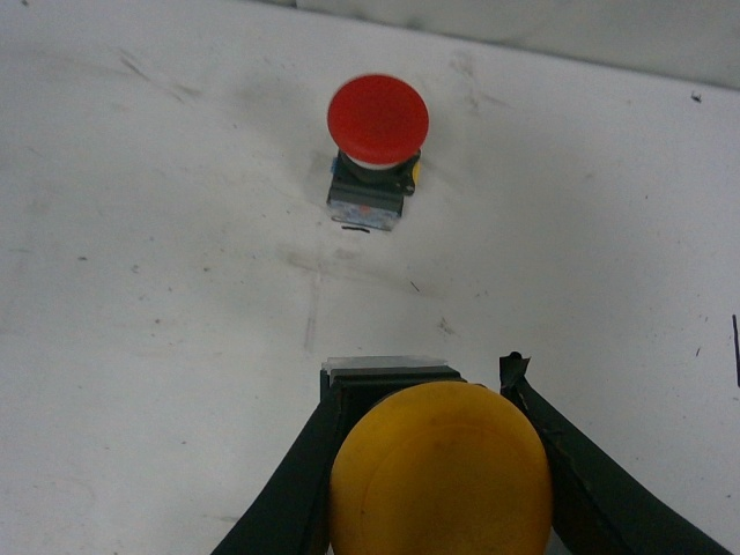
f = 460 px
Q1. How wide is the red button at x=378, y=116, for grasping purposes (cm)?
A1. 3.9

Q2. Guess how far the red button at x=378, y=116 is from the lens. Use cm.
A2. 17.5

